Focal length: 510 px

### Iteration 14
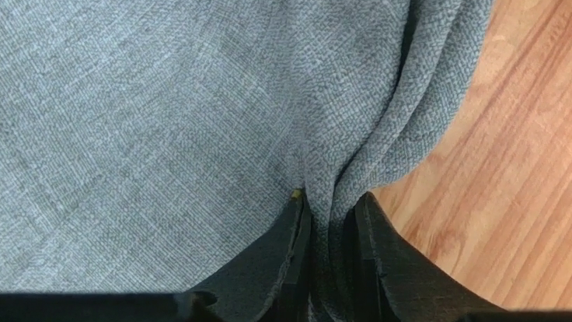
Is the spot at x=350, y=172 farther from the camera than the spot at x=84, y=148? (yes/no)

no

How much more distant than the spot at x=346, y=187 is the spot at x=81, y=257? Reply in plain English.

My estimate is 3 centimetres.

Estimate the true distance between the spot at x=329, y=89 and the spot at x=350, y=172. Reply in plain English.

roughly 2 centimetres


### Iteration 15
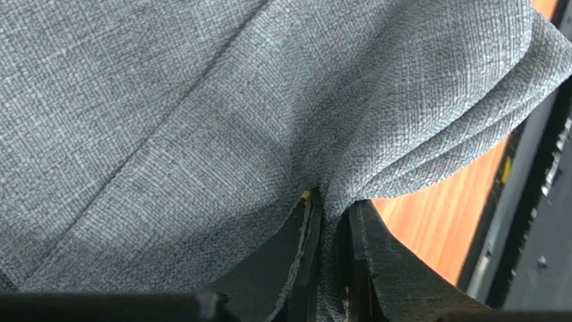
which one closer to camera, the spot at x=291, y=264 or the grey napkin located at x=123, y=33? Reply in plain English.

The spot at x=291, y=264 is closest.

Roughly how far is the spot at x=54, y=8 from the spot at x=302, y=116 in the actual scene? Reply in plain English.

Around 6 centimetres.

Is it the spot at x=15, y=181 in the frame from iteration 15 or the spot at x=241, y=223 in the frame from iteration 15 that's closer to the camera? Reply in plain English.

The spot at x=15, y=181 in the frame from iteration 15 sits closer.

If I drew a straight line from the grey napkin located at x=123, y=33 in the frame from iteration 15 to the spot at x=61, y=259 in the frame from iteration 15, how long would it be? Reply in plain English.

Estimated: 5 centimetres.

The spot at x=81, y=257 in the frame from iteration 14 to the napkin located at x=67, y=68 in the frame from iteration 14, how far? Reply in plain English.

Estimated: 6 centimetres.

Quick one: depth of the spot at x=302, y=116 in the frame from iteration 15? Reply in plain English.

14 centimetres, roughly.

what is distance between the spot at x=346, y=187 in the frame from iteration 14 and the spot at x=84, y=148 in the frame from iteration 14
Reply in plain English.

I get 9 centimetres.

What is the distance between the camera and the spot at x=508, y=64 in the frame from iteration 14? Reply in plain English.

That's 15 centimetres.

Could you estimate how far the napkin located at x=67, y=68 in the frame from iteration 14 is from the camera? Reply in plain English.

Somewhere near 16 centimetres.

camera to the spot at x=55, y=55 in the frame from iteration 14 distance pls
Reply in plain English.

Roughly 16 centimetres from the viewpoint.

